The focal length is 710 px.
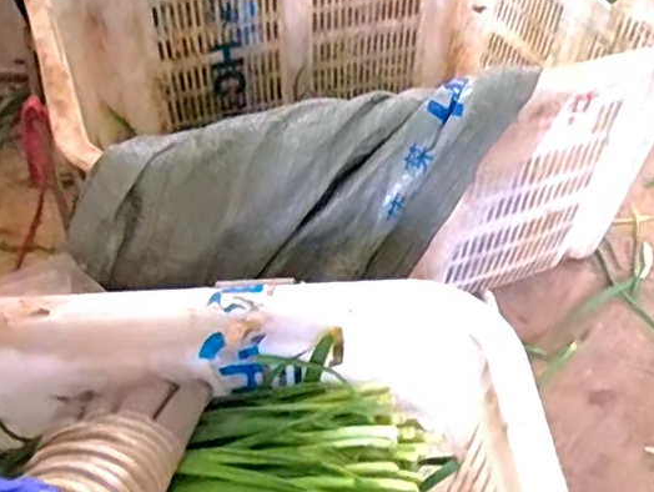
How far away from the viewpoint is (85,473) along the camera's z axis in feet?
1.279

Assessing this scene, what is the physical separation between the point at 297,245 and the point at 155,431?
0.201 m

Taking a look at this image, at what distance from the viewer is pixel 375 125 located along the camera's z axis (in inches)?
22.14

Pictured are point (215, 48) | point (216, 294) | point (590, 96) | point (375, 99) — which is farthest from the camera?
point (215, 48)

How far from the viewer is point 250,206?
1.777 feet

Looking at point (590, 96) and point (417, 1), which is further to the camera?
point (417, 1)

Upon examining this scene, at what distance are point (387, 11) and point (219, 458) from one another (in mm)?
743

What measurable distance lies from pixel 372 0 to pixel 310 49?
0.110 metres

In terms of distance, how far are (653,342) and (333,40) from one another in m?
0.586

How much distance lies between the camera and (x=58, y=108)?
57.1cm

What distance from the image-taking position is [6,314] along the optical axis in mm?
442

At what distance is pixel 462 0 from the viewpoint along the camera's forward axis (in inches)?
40.06

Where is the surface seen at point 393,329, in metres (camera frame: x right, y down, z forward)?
(0.046, 0.057, 0.485)

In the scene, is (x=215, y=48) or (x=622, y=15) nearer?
(x=622, y=15)

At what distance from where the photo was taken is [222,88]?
98.4 cm

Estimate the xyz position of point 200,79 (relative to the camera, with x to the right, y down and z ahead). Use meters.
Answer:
(-0.172, -0.227, 0.962)

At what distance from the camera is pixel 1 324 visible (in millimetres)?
444

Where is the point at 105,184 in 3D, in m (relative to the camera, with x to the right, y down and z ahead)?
(-0.157, -0.044, 0.507)

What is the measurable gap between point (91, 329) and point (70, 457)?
3.20 inches

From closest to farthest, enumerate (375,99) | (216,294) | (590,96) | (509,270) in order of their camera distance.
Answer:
(216,294), (375,99), (590,96), (509,270)

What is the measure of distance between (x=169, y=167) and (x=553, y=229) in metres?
0.478

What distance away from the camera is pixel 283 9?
939 mm

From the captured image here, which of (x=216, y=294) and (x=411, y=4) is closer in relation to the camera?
(x=216, y=294)
